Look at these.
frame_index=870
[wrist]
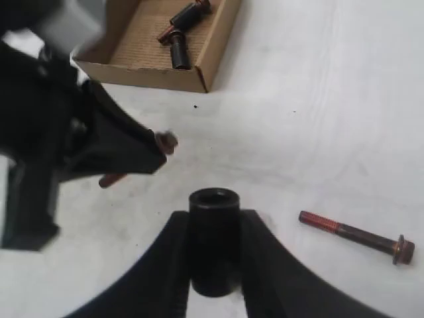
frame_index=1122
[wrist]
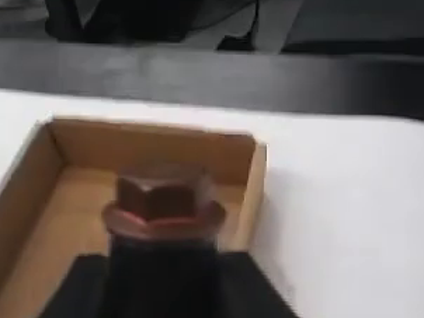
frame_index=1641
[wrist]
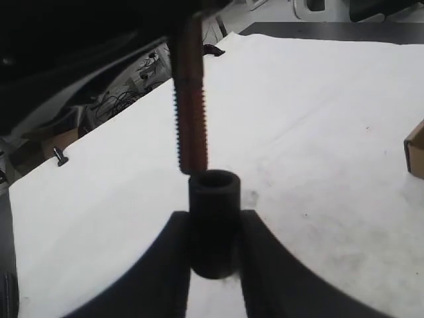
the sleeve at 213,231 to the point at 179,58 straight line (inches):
2
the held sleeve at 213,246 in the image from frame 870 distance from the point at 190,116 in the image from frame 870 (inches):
9
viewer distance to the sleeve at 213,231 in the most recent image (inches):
4
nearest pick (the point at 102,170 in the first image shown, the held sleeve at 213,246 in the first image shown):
held sleeve at 213,246 in the first image shown
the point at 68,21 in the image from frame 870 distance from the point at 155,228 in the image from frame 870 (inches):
8
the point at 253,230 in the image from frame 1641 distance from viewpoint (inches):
4
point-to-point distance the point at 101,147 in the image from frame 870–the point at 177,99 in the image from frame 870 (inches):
7
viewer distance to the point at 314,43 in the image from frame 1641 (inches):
23
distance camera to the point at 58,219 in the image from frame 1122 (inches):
17
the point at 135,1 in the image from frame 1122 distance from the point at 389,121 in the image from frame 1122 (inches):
53
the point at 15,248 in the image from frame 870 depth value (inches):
5
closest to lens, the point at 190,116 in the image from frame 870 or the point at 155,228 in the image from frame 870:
point at 155,228 in the image from frame 870
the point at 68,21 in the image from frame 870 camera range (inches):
6
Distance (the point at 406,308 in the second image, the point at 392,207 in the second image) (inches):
3
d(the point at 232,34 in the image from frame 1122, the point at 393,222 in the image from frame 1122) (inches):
54
